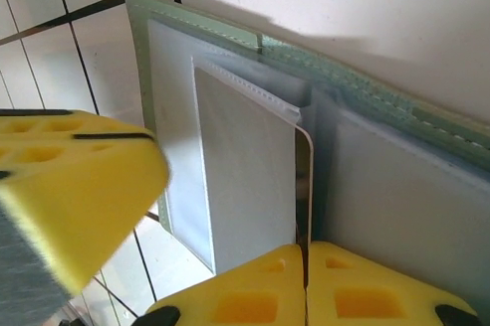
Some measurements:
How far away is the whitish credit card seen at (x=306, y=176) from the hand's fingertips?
2 cm

